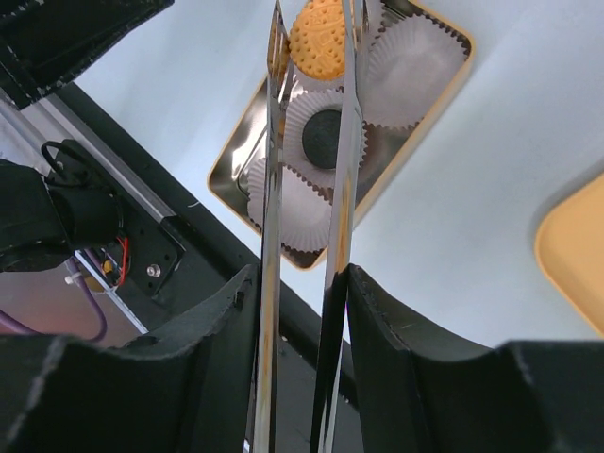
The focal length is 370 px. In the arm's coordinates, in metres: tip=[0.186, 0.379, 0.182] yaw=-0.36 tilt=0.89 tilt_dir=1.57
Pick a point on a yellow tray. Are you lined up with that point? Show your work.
Yellow tray: at (569, 244)
Where the gripper would land if lowered straight down: (386, 234)
Gap right in the picture ≈ 0.124 m
Gap up in the picture ≈ -0.003 m
Picture right, in the arm's axes = (cos(yaw), sin(yaw)) = (cos(-0.36), sin(-0.36)) = (0.936, -0.352)
Picture up, in the arm's axes = (-sin(yaw), cos(yaw)) = (0.352, 0.936)
Move = gap right * picture right + gap up * picture up = 0.124 * (0.936, -0.352) + (-0.003) * (0.352, 0.936) = (0.115, -0.046) m
Goal = tip + move = (0.186, 0.379) + (0.115, -0.046) = (0.301, 0.333) m
Length of the move = sqrt(0.115^2 + (-0.046)^2) = 0.124 m
Lined up (within 0.02 m)? 0.124 >= 0.02, so no
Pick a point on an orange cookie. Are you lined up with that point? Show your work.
Orange cookie: at (317, 32)
Where the gripper would land if lowered straight down: (386, 234)
Gap right in the picture ≈ -0.020 m
Gap up in the picture ≈ 0.123 m
Picture right, in the arm's axes = (cos(yaw), sin(yaw)) = (cos(-0.36), sin(-0.36)) = (0.936, -0.352)
Picture up, in the arm's axes = (-sin(yaw), cos(yaw)) = (0.352, 0.936)
Move = gap right * picture right + gap up * picture up = -0.020 * (0.936, -0.352) + 0.123 * (0.352, 0.936) = (0.025, 0.122) m
Goal = tip + move = (0.186, 0.379) + (0.025, 0.122) = (0.211, 0.501) m
Length of the move = sqrt(0.025^2 + 0.122^2) = 0.125 m
Lined up (within 0.02 m)? 0.125 >= 0.02, so no
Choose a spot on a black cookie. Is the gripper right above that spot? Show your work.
Black cookie: at (322, 129)
Where the gripper would land if lowered straight down: (386, 234)
Gap right in the picture ≈ -0.047 m
Gap up in the picture ≈ 0.084 m
Picture right, in the arm's axes = (cos(yaw), sin(yaw)) = (cos(-0.36), sin(-0.36)) = (0.936, -0.352)
Picture up, in the arm's axes = (-sin(yaw), cos(yaw)) = (0.352, 0.936)
Move = gap right * picture right + gap up * picture up = -0.047 * (0.936, -0.352) + 0.084 * (0.352, 0.936) = (-0.014, 0.095) m
Goal = tip + move = (0.186, 0.379) + (-0.014, 0.095) = (0.172, 0.474) m
Length of the move = sqrt((-0.014)^2 + 0.095^2) = 0.096 m
Lined up (within 0.02 m)? 0.096 >= 0.02, so no
